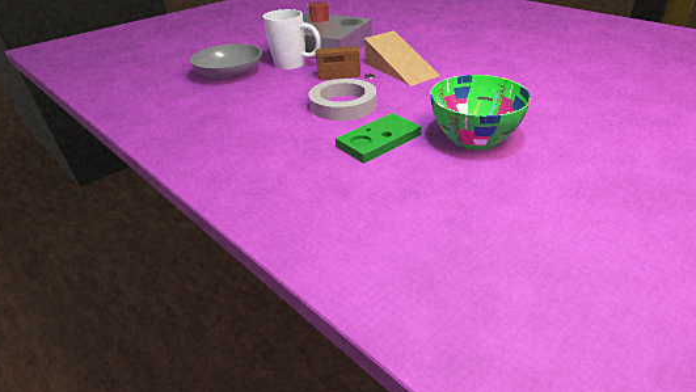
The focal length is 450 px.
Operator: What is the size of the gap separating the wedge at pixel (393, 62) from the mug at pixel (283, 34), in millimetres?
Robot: about 86 millimetres
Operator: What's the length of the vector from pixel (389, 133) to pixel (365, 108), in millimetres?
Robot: about 92 millimetres
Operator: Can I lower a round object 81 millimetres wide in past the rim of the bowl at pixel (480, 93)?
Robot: yes
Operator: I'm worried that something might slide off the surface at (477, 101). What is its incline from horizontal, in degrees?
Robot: about 63 deg
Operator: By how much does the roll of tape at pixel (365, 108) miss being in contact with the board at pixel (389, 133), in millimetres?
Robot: about 45 millimetres
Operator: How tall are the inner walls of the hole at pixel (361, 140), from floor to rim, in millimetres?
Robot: about 5 millimetres
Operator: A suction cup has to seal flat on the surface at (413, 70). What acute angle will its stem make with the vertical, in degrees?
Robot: about 20 deg
